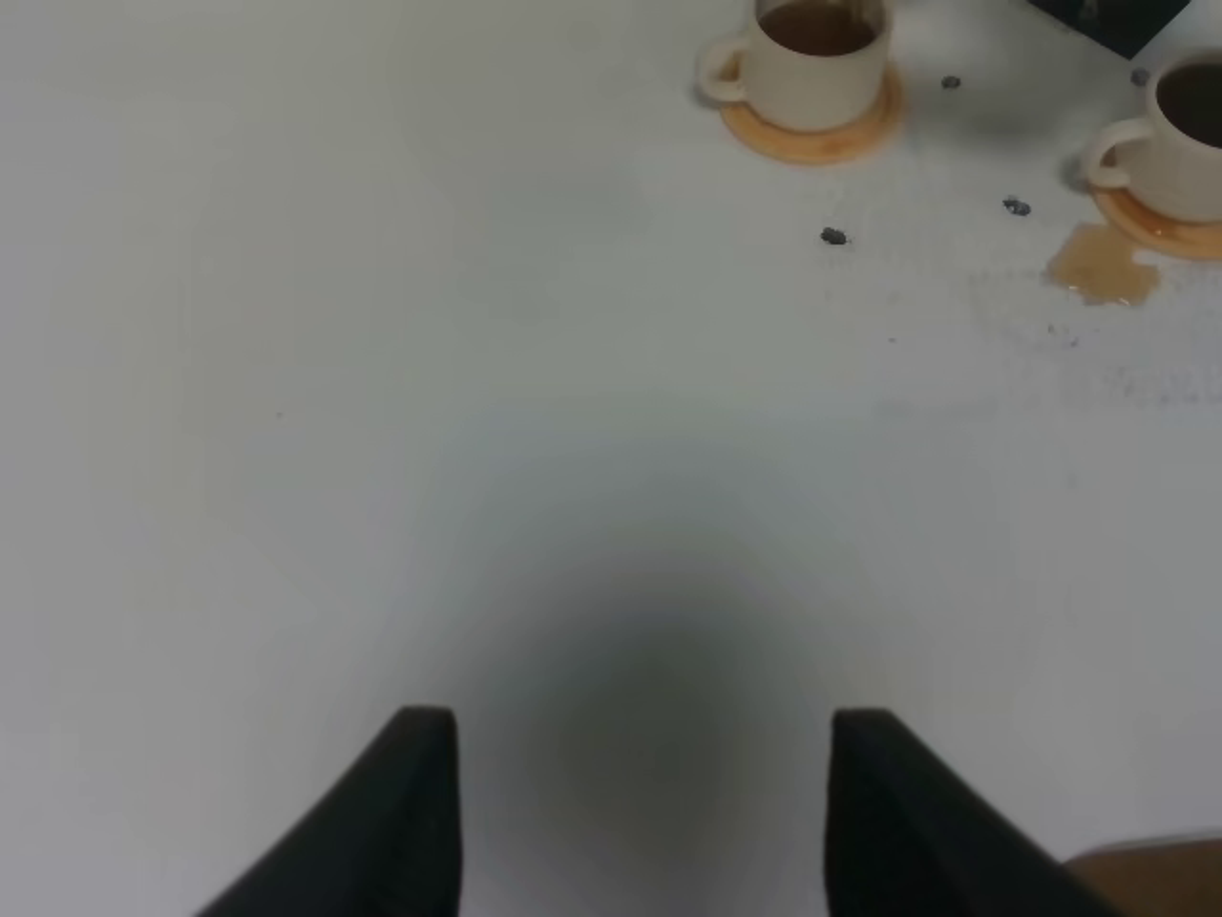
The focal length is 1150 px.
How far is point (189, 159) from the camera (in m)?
0.46
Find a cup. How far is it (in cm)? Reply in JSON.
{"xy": [808, 94], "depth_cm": 43.9}
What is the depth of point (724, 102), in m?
0.47
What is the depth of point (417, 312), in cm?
42.0
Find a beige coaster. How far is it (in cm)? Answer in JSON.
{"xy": [842, 144], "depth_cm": 45.7}
